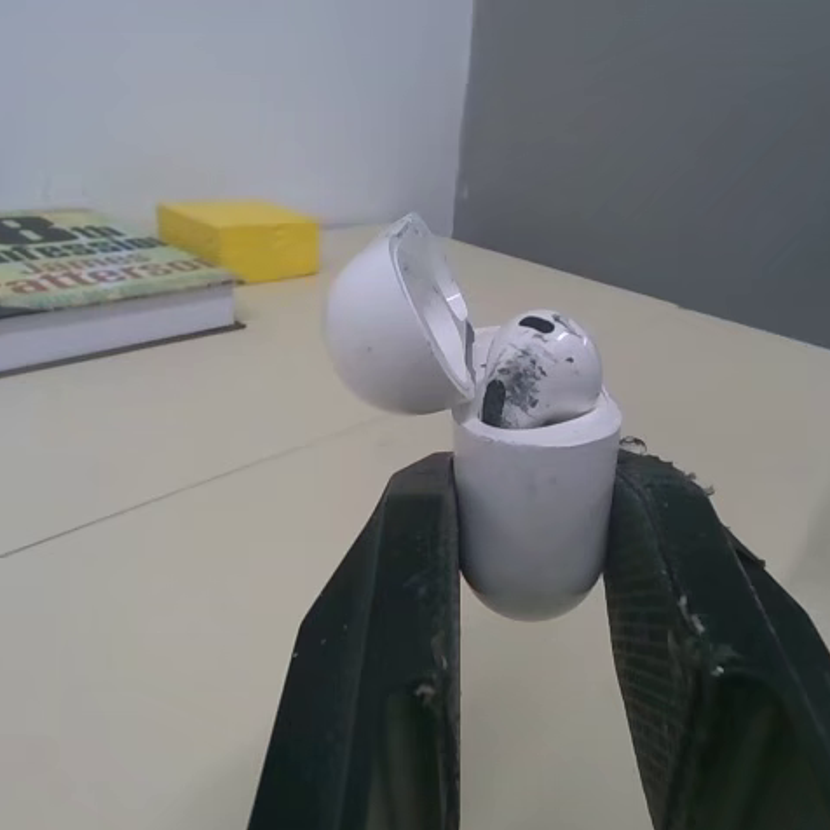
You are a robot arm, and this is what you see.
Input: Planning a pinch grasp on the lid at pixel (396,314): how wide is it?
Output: roughly 17 millimetres
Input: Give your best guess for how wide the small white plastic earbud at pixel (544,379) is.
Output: I'd put it at 13 millimetres.
